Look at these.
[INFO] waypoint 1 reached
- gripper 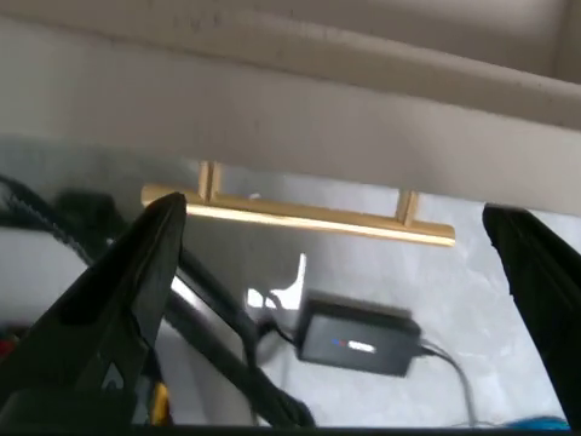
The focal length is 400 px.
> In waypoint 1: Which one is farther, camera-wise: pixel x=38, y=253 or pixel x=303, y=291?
pixel x=303, y=291
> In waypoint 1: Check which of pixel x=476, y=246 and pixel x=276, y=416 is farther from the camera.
pixel x=476, y=246
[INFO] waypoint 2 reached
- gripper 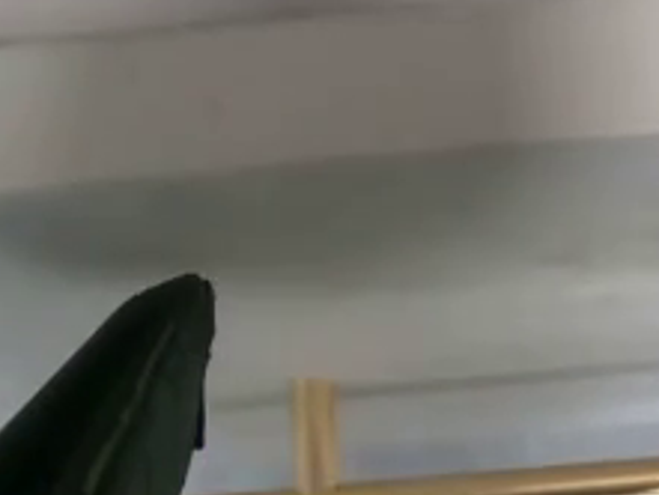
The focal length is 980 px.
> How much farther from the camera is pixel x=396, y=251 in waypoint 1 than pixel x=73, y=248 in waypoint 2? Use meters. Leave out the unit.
0.587
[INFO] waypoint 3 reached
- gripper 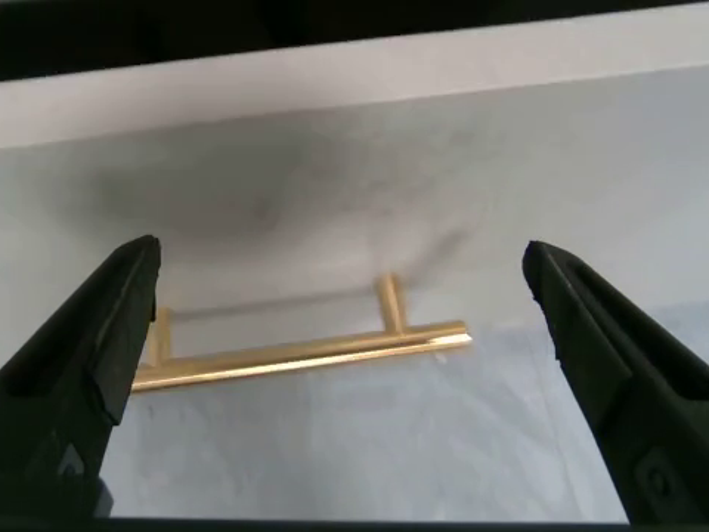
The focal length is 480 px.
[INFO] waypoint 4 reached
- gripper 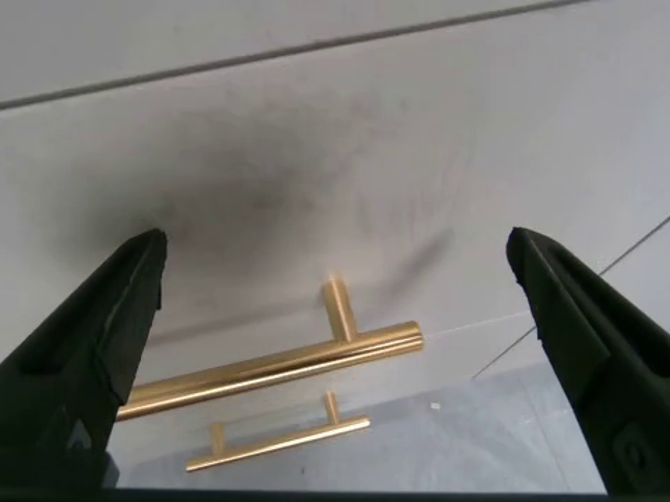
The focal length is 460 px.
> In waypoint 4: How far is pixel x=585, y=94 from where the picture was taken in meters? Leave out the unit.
0.128
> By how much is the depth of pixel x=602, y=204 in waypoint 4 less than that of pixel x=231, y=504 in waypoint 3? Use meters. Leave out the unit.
0.365
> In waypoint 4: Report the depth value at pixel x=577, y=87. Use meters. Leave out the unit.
0.126
